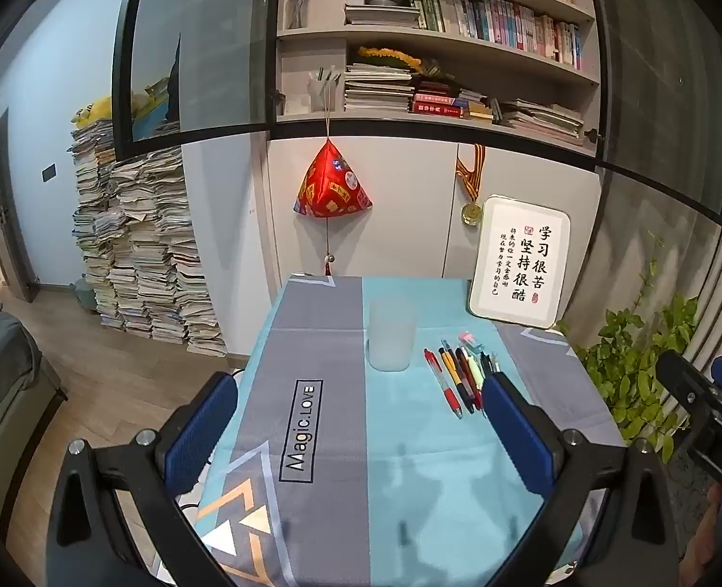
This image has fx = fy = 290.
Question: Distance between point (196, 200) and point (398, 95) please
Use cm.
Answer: 64.6 cm

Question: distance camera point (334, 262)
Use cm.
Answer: 88.4 cm

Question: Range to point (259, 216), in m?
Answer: 0.768 m

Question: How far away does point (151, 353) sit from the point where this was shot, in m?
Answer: 1.087 m

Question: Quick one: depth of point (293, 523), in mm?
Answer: 229 mm

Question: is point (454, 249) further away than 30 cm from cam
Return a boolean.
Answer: True

